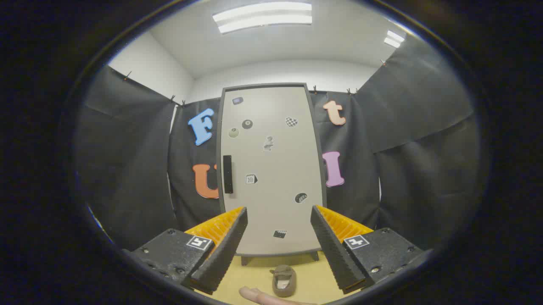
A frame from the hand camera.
<question>Farther one, the cabinet near (x=271, y=169) or the surface at (x=211, y=179)?</question>
<answer>surface at (x=211, y=179)</answer>
<question>How much more depth does the surface at (x=225, y=76) have than the surface at (x=184, y=161), in cm? Digits only.</question>
<answer>60.5</answer>
<question>which is nearer, the surface at (x=389, y=168) or the surface at (x=232, y=117)</question>
<answer>surface at (x=232, y=117)</answer>
<question>For the surface at (x=193, y=122) and the surface at (x=250, y=118), which is farther from the camera?</question>
<answer>surface at (x=193, y=122)</answer>
<question>From the surface at (x=225, y=76), how far is the cabinet near (x=271, y=169), in cm? Digits only.</question>
<answer>189.7</answer>
